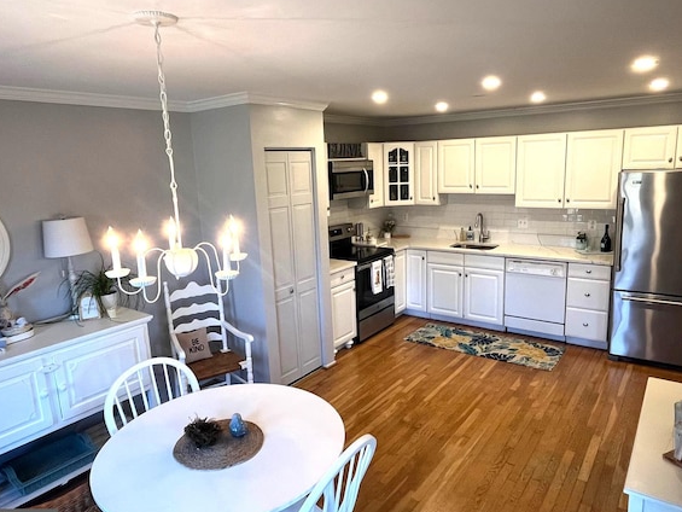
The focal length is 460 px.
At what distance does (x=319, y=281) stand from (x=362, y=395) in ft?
3.53

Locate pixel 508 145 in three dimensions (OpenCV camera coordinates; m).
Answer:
(1.78, -1.17, 4.86)

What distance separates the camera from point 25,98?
2.90 metres

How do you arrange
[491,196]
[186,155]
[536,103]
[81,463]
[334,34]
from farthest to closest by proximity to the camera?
[491,196] → [536,103] → [186,155] → [81,463] → [334,34]

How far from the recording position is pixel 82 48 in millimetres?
1975

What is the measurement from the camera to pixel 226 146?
3615 mm

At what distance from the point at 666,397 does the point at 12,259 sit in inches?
146

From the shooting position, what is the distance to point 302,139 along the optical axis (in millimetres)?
3881

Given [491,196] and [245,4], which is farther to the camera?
[491,196]

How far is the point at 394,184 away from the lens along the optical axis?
549cm

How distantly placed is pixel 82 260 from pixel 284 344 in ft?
5.44

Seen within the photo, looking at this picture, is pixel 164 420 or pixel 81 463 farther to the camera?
pixel 81 463

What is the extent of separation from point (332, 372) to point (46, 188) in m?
2.69

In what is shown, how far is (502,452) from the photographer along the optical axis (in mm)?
3045

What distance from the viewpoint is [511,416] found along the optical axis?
346 cm

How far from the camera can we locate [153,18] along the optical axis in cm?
159

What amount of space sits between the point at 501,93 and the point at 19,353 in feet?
12.4

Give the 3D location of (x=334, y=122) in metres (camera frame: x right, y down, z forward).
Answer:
(-0.06, -1.48, 5.13)

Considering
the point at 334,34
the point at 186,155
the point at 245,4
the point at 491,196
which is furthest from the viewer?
the point at 491,196

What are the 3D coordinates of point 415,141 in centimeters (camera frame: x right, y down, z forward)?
(90, -136, 550)

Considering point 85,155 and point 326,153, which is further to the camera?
point 326,153

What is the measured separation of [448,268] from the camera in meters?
5.24

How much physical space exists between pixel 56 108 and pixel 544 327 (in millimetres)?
4644
